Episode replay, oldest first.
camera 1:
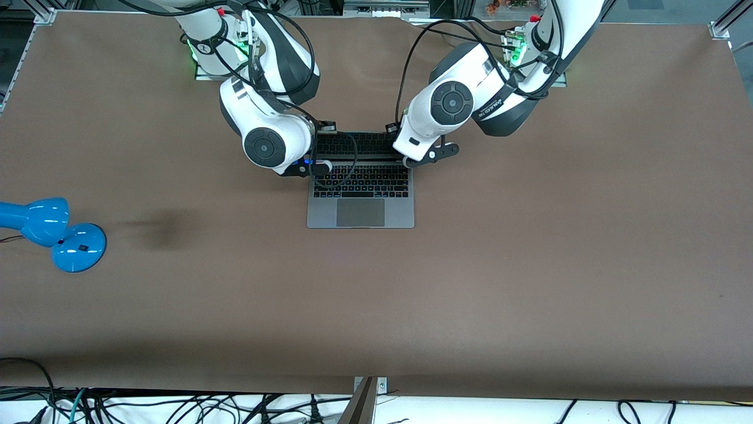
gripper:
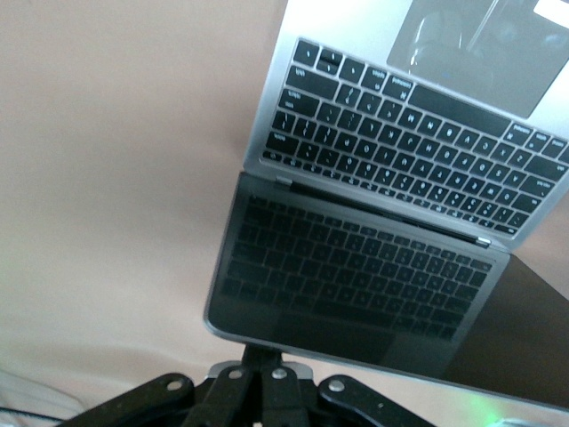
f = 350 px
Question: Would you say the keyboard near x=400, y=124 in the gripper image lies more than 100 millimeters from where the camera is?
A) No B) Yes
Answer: B) Yes

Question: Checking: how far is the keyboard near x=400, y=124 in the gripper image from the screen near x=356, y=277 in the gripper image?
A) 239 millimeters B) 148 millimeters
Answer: B) 148 millimeters

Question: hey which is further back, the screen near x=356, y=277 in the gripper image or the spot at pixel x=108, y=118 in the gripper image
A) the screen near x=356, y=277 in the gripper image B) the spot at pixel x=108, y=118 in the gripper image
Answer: B) the spot at pixel x=108, y=118 in the gripper image

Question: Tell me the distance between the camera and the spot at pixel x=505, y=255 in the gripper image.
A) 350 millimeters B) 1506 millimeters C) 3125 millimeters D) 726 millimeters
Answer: A) 350 millimeters

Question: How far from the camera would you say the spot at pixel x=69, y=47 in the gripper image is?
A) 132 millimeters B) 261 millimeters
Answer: B) 261 millimeters

